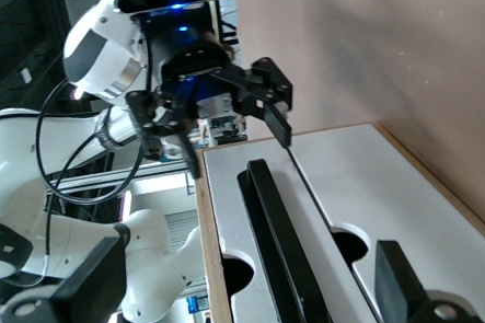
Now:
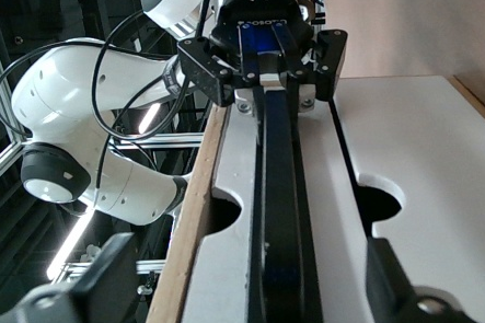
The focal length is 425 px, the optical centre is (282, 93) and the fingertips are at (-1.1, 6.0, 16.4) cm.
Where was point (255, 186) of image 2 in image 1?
[258, 245]
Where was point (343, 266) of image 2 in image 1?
[342, 302]
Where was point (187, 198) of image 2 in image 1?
[206, 266]
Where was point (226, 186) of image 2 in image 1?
[234, 248]
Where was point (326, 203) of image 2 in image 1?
[316, 251]
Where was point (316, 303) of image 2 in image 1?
out of view
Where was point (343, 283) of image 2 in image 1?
[346, 316]
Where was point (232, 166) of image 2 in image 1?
[232, 230]
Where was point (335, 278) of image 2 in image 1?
[340, 311]
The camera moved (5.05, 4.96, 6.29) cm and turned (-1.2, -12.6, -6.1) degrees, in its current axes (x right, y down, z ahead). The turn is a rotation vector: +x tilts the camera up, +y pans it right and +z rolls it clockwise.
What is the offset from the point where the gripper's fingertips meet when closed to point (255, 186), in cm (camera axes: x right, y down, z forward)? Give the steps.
Same point in image 1: (258, 245)
Lens distortion: small
With the camera's turn undone = (258, 245) rotated by (1.2, 12.6, 6.1) degrees = (336, 238)
Shift in x = 336 - 255 = 81 px
Pixels from centre = 336 - 282 = 54 px
Depth = (focal length * move right - pixels from centre * move ahead) / shift = (425 * 5.05 - 54 * 6.29) / 81 = (2146.25 - 339.66) / 81 = 1806.59 / 81 = 22.3 cm
Right of the camera = (x - centre x) * depth / focal length = (255 - 282) * 22.3 / 425 = -1.4 cm
Down from the camera = (y - centre y) * depth / focal length = (186 - 93) * 22.3 / 425 = 4.9 cm
Offset = (right, down, depth) - fingertips = (-1.4, 4.9, 22.3) - (-1.1, 6.0, 16.4) = (-0.3, -1.1, 5.9) cm
Between the fingers? no
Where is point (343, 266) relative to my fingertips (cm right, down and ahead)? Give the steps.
Same point in image 1: (342, 302)
Lens distortion: small
With the camera's turn undone = (342, 302) rotated by (1.2, 12.6, 6.1) degrees = (417, 312)
Shift in x = 417 - 343 = 74 px
Pixels from centre = 417 - 282 = 135 px
Depth = (focal length * move right - pixels from centre * move ahead) / shift = (425 * 5.05 - 135 * 6.29) / 74 = (2146.25 - 849.15) / 74 = 1297.1 / 74 = 17.5 cm
Right of the camera = (x - centre x) * depth / focal length = (343 - 282) * 17.5 / 425 = 2.5 cm
Down from the camera = (y - centre y) * depth / focal length = (266 - 93) * 17.5 / 425 = 7.1 cm
Offset = (right, down, depth) - fingertips = (2.5, 7.1, 17.5) - (-1.1, 6.0, 16.4) = (3.6, 1.1, 1.1) cm
Between the fingers? maybe
